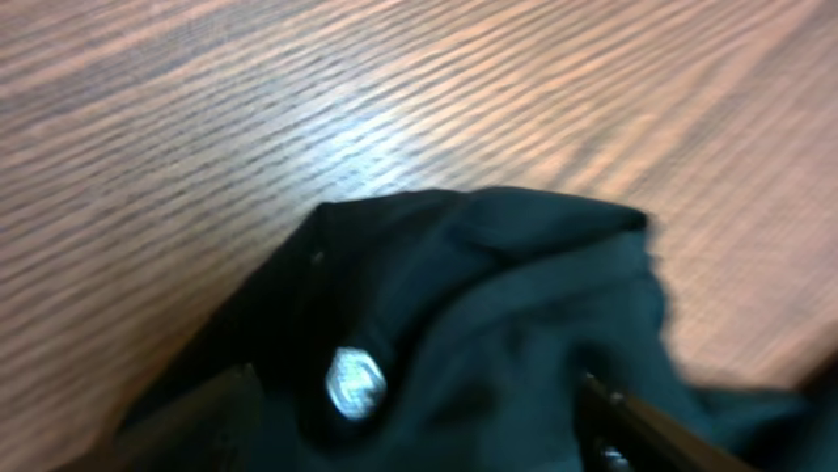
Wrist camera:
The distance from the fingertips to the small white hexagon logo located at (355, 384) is 0.040 metres.
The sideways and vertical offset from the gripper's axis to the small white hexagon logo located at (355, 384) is 0.019 metres to the left and 0.025 metres down.
